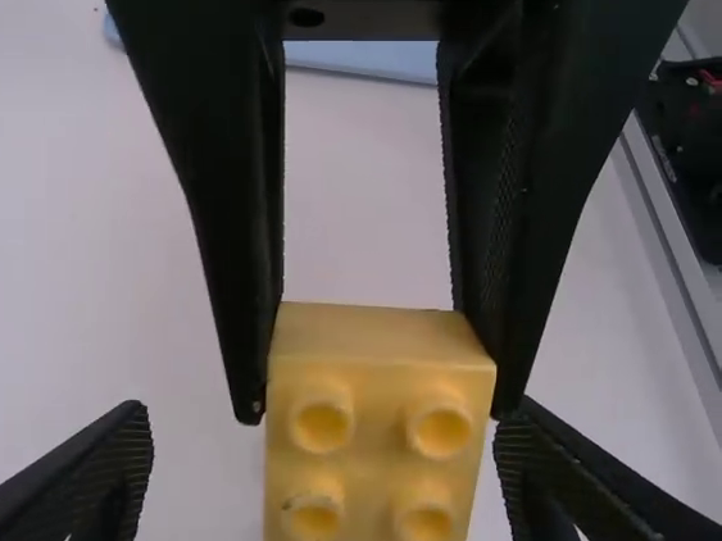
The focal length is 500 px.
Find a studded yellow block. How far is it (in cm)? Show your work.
Pixel: (378, 355)
Endpoints: (267, 424), (485, 434)
Apparent size = √((485 - 267)² + (434 - 424)²) = 218 px
Real size ≈ 3.1 cm
Depth = focal length · real size / apparent size = 500 · 3.1 / 218 = 7.1 cm
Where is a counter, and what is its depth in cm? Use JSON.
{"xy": [68, 241], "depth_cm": 35.3}
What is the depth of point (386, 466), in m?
0.07
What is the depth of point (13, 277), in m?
0.33
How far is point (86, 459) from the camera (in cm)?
7.0
